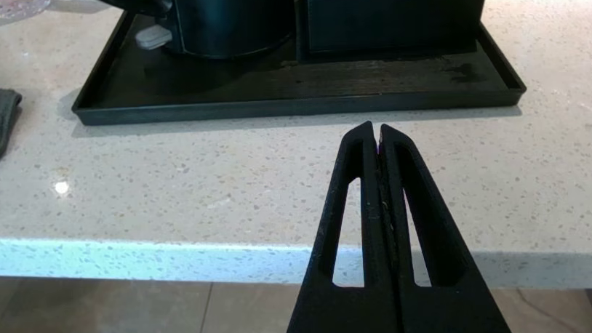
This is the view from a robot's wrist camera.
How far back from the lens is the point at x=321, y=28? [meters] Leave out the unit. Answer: 0.434
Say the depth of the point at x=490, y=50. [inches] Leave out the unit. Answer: 16.9
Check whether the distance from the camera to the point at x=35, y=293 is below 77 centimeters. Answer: No.
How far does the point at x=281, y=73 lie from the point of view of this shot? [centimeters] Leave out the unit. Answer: 42.2
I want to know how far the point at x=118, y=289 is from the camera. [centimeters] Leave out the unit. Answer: 134.8
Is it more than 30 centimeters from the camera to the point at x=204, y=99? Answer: Yes.
